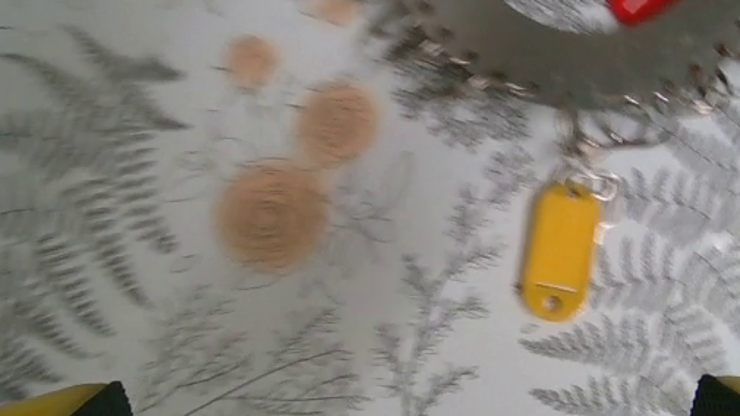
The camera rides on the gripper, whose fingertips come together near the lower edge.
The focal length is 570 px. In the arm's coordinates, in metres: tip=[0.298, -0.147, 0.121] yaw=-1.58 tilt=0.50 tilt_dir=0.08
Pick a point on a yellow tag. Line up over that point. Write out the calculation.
Yellow tag: pixel (559, 249)
Going straight down, the gripper lands at: (424, 309)
Offset right in the image ~ 0.048 m
Offset up in the image ~ 0.020 m
Image right, in the arm's axes = (cos(yaw), sin(yaw)) = (cos(-1.58), sin(-1.58)) = (-0.009, -1.000)
Image up, in the arm's axes = (-sin(yaw), cos(yaw)) = (1.000, -0.009)
Move = offset right * image right + offset up * image up = 0.048 * (-0.009, -1.000) + 0.020 * (1.000, -0.009) = (0.020, -0.048) m
Target = tip + move = (0.298, -0.147) + (0.020, -0.048) = (0.318, -0.195) m
Distance to move = sqrt(0.020**2 + (-0.048)**2) = 0.052 m
Lined up to begin with (within 0.02 m)? 0.052 >= 0.02, so no
